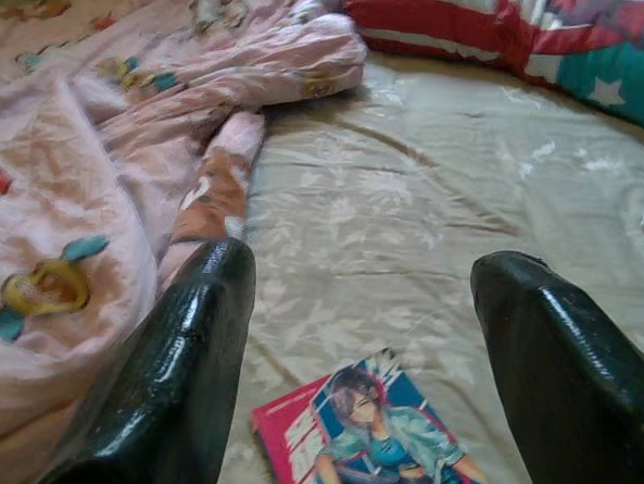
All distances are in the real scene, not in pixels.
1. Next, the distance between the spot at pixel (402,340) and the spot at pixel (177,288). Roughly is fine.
Roughly 16 inches
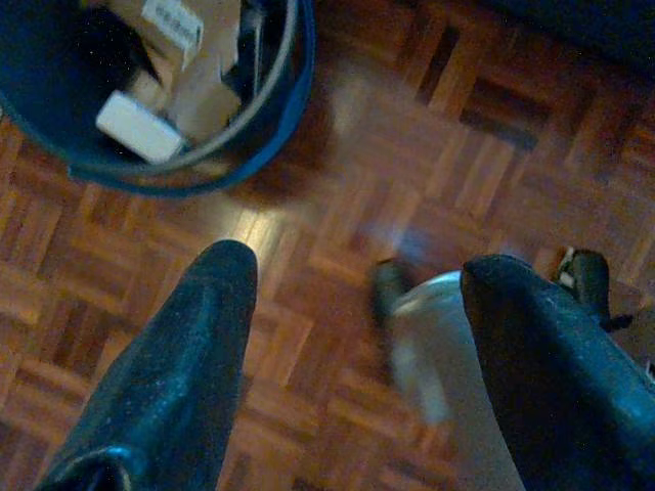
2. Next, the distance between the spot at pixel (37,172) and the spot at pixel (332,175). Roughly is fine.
Roughly 19 inches
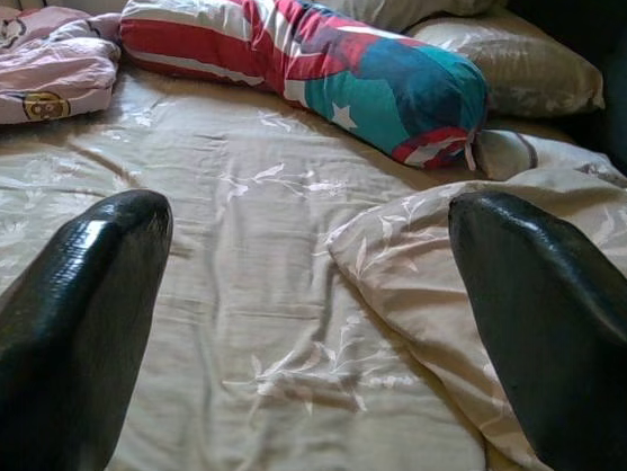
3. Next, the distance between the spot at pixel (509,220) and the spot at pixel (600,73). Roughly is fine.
Roughly 42 inches
